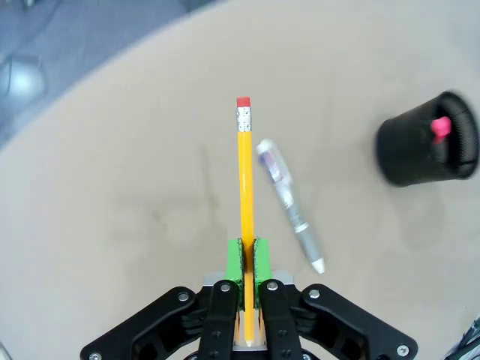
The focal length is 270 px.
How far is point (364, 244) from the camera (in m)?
0.268
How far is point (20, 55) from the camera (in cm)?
108.4
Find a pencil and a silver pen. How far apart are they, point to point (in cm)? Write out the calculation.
Pencil: pixel (247, 234), depth: about 14.1 cm
Silver pen: pixel (271, 159), depth: about 25.8 cm
Gap in the image plane: about 5.6 cm
Depth gap = 25.8 - 14.1 = 11.7 cm
Total distance = sqrt(gap in the image plane^2 + depth gap^2) = sqrt(5.6^2 + 11.7^2) = 13.0 cm
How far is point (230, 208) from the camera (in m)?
0.259
